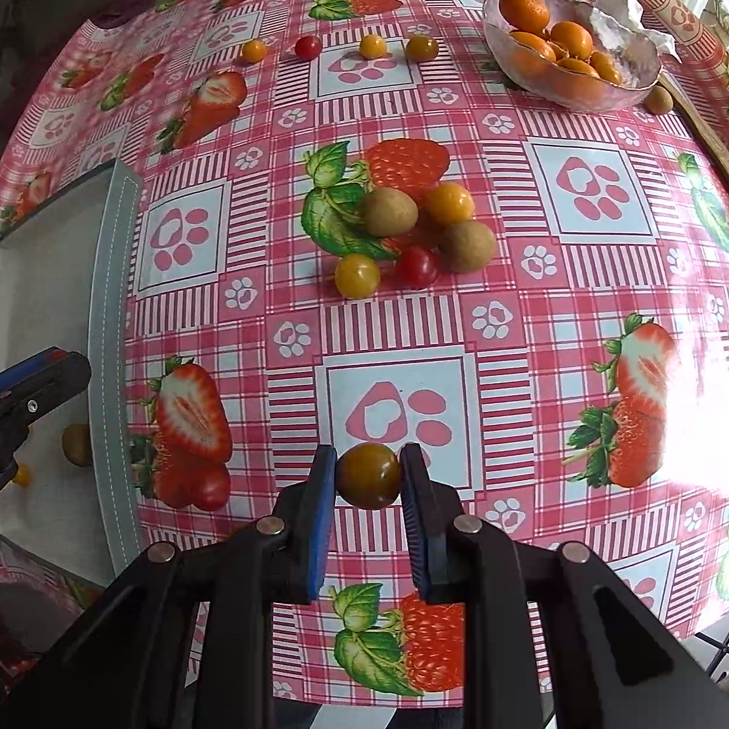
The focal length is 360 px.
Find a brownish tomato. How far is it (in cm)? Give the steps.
Position in the image: (368, 475)
Edges: (367, 510), (369, 442)
Apparent size = √((369 - 367)² + (510 - 442)²) = 68 px
Physical size ≈ 2.2 cm
Distance = focal length × physical size / apparent size = 360 × 2.2 / 68 = 11.6 cm
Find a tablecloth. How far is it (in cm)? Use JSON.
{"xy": [493, 329], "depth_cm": 16.4}
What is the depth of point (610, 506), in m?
0.145
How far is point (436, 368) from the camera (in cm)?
16.7
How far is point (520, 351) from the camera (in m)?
0.161
